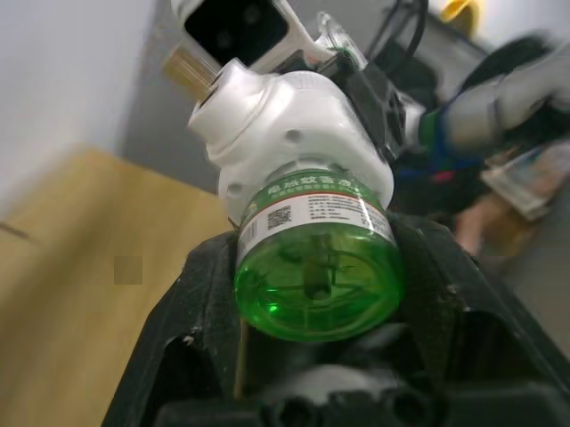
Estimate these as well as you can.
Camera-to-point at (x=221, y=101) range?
0.100 meters

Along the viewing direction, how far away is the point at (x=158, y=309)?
0.069 meters

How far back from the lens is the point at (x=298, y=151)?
0.105 meters

